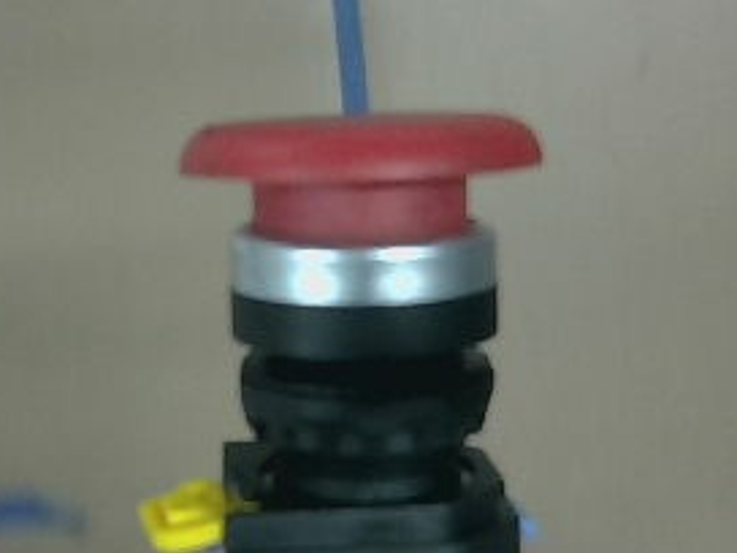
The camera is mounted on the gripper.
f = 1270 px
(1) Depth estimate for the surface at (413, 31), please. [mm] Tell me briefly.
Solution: Close to 462 mm.
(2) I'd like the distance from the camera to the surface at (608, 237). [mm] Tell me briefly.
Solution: The camera is 435 mm from the surface at (608, 237).
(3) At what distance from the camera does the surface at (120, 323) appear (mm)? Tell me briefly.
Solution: Around 413 mm.
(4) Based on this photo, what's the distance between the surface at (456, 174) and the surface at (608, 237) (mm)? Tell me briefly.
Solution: About 309 mm.
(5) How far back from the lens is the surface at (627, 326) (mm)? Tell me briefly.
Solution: I'd estimate 424 mm.
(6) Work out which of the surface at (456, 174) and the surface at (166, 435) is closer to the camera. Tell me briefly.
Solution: The surface at (456, 174).
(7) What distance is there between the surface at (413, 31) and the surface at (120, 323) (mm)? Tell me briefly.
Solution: Estimated: 151 mm.
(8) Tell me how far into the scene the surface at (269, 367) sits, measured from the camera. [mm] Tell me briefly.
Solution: Estimated at 145 mm.
